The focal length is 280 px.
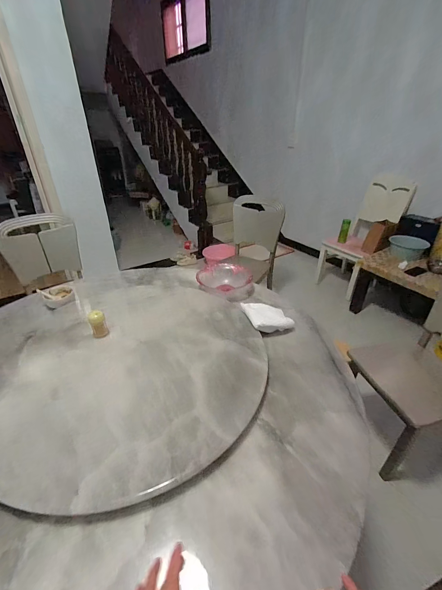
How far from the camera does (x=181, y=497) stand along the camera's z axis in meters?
0.509

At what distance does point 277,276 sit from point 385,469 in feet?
6.306

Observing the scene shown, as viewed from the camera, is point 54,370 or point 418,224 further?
point 418,224

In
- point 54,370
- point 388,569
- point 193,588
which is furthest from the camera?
point 388,569

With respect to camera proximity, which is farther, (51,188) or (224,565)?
(51,188)

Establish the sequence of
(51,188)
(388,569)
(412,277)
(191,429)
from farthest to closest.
(51,188)
(412,277)
(388,569)
(191,429)

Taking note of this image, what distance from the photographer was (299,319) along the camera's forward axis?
3.141 feet

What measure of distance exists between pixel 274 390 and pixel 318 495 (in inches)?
9.67

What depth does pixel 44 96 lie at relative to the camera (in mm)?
1779

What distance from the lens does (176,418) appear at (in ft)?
2.001

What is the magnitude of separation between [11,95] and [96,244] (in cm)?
106.5

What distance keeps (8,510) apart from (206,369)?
45.4cm

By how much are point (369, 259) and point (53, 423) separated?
7.370ft

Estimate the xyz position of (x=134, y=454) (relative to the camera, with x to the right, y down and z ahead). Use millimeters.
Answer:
(-170, 314, 548)

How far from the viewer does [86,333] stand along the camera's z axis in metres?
0.857

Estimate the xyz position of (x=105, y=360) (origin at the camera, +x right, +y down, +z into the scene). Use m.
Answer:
(-0.314, 0.177, 0.758)

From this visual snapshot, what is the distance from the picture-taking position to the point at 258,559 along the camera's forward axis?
1.445 feet

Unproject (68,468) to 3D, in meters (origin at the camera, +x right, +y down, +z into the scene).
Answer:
(-0.287, 0.325, 0.522)

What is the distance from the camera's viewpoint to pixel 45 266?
1.732 metres

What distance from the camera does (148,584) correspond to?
33.6 centimetres

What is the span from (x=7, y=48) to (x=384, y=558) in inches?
123.02

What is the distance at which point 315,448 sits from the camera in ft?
1.927

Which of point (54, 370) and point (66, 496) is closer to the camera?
point (66, 496)
